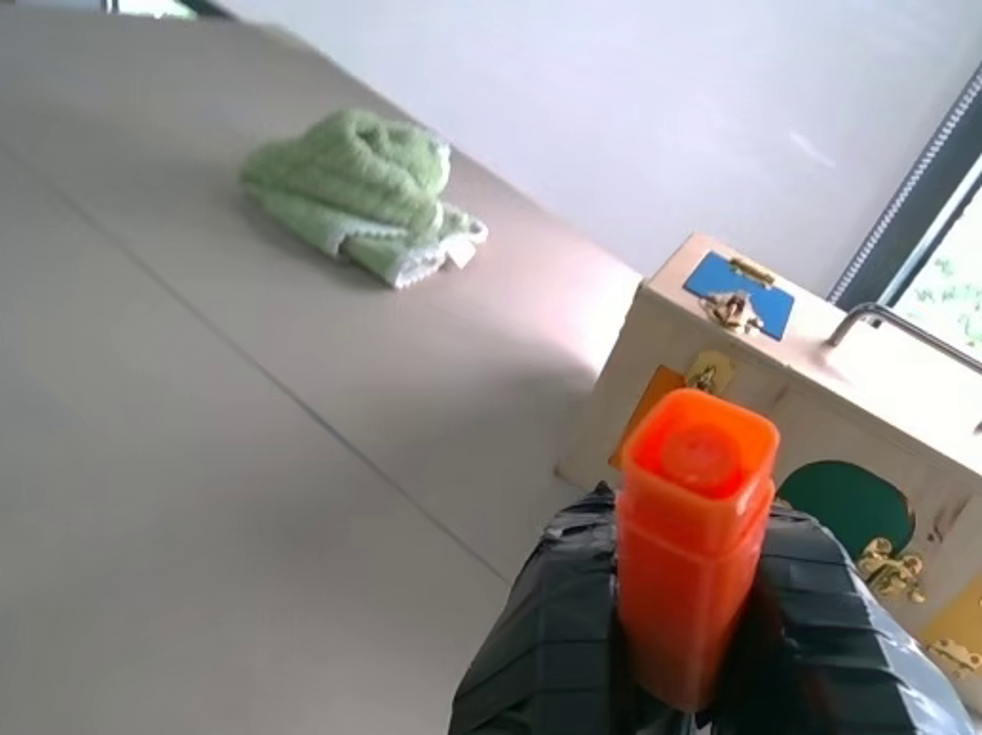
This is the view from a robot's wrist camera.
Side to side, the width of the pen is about 0.5 inches.
